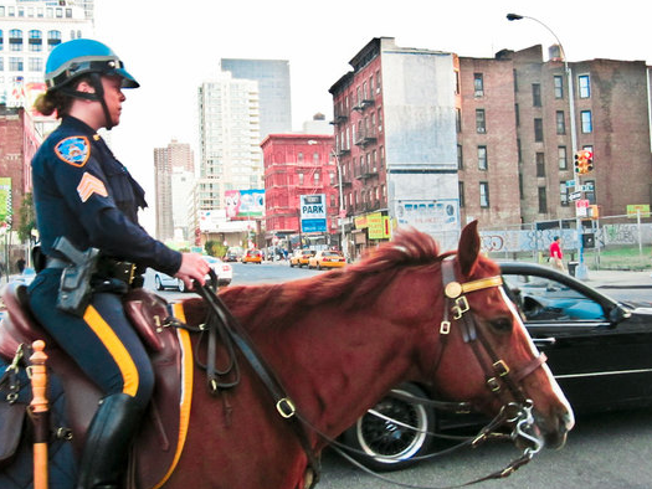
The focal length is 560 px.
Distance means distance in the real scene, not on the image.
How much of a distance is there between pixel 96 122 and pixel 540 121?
197 ft

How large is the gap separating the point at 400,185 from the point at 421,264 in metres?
51.7

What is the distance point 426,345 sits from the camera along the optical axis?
2486mm

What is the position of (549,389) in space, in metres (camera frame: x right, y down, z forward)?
(0.94, 0.61, 2.42)

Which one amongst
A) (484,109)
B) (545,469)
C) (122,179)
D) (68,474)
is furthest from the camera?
(484,109)

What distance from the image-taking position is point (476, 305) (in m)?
2.46

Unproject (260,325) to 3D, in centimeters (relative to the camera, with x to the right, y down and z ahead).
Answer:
(-29, 35, 243)

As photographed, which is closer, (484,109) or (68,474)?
(68,474)

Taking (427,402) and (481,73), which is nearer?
(427,402)

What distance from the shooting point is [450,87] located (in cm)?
5505

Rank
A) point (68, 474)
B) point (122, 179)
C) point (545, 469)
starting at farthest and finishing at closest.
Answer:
point (545, 469) > point (122, 179) > point (68, 474)

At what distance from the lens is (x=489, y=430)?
2.48 metres

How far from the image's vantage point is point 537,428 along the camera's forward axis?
241 cm

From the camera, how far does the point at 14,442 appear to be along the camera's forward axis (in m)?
1.98

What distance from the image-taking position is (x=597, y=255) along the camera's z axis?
1235 inches

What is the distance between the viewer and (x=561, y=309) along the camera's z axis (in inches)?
237

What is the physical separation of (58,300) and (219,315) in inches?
24.4

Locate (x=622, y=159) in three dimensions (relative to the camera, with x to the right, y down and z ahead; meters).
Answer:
(29.84, -8.58, 58.28)

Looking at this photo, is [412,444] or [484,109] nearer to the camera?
[412,444]

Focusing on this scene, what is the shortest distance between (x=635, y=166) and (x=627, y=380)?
6077 centimetres

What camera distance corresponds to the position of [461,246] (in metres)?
2.45

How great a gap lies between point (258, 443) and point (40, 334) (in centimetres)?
96

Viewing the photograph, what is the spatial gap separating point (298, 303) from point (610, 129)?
6363 cm
